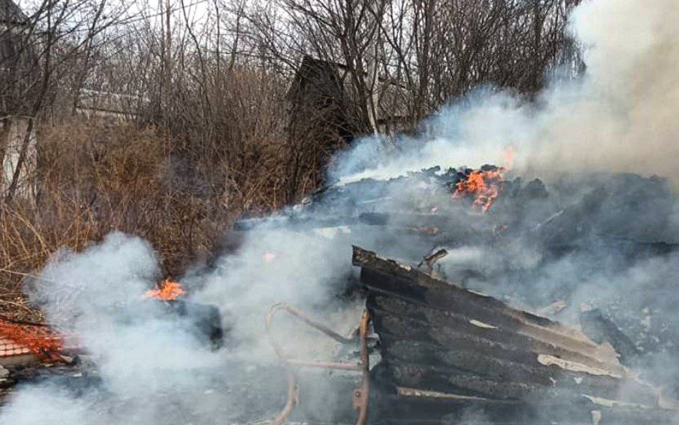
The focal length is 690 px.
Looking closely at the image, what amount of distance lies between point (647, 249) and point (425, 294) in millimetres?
1987

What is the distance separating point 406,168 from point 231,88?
4472 mm

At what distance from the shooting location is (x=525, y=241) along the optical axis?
5.26 metres

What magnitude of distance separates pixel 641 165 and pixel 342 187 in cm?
306

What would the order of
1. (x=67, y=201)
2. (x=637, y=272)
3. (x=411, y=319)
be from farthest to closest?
(x=67, y=201), (x=637, y=272), (x=411, y=319)

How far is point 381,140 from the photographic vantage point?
11.4 metres

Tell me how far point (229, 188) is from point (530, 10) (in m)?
6.54

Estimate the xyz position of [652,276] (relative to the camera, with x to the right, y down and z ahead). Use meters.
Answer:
(2.14, 0.44, 4.61)

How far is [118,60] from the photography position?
21.3 metres

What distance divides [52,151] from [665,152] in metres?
8.71

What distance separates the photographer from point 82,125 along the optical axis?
12.0 metres

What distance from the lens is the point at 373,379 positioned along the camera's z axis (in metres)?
3.75

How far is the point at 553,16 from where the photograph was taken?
1299 cm

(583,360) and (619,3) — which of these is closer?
(583,360)

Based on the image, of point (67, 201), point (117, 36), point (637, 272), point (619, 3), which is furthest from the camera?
point (117, 36)

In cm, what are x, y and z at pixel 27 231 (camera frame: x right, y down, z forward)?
(-356, 22, 799)

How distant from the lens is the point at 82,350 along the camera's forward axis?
20.6 ft

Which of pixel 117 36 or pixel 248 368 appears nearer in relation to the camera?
pixel 248 368

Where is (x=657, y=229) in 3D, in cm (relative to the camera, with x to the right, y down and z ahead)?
(235, 13, 498)

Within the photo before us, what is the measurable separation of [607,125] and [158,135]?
8.73 meters

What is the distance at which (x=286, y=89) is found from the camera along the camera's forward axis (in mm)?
13008

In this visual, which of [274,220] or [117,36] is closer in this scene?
[274,220]

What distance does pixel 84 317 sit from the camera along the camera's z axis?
6.81 meters
